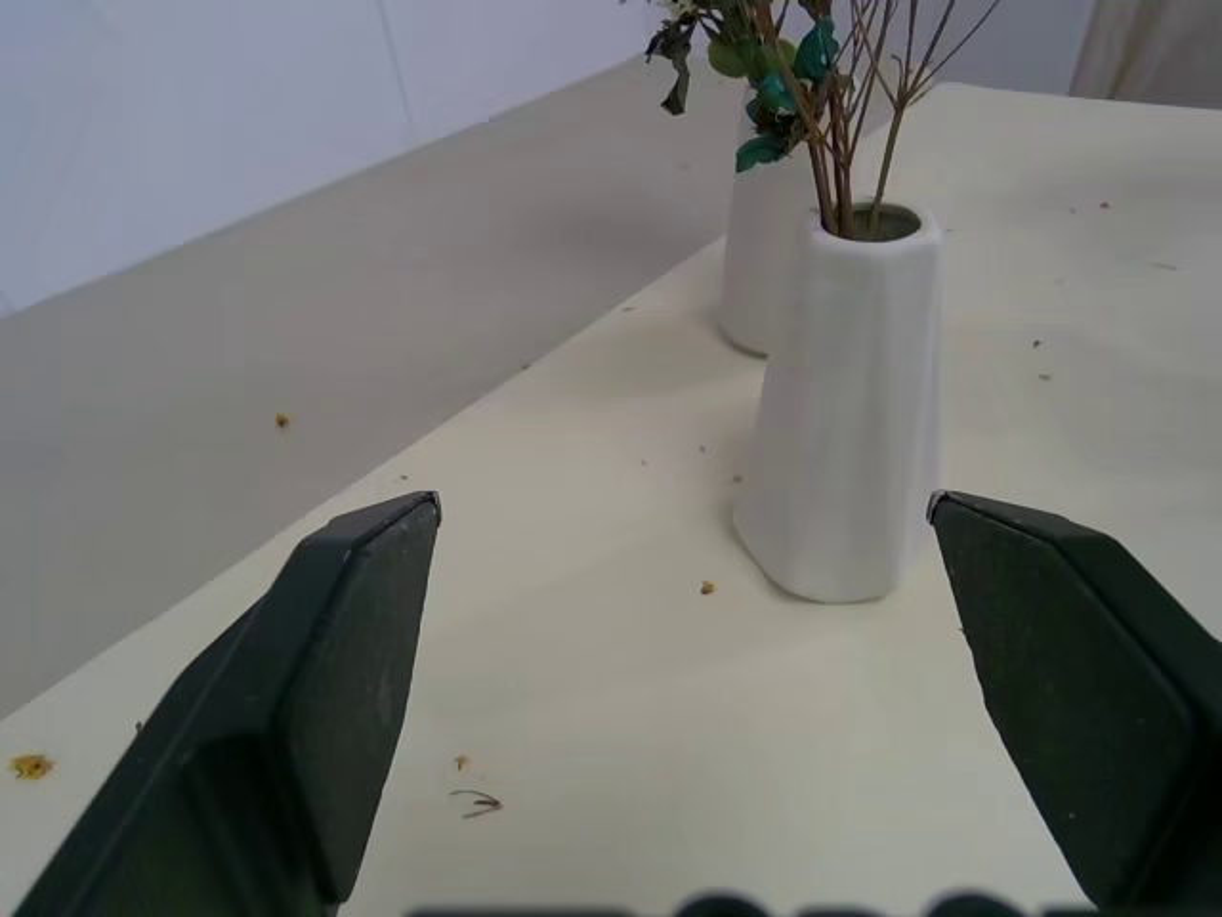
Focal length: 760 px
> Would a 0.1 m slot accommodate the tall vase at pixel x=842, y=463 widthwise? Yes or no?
yes
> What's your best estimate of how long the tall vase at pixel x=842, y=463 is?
0.145 m
